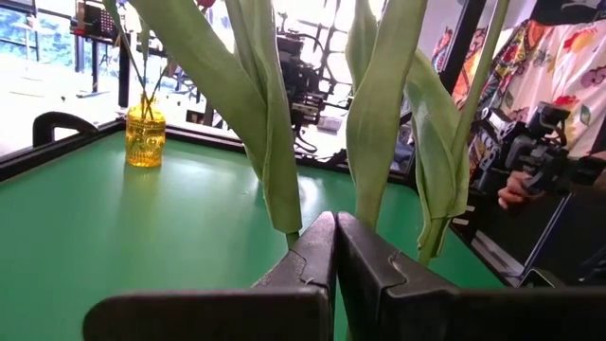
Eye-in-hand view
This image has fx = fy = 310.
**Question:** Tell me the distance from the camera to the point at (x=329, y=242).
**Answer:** About 80 millimetres from the camera.

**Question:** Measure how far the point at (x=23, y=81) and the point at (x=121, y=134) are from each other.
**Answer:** Close to 4231 millimetres.

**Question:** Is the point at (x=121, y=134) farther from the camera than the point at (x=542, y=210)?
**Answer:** no

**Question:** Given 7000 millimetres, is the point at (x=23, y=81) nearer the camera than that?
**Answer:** yes

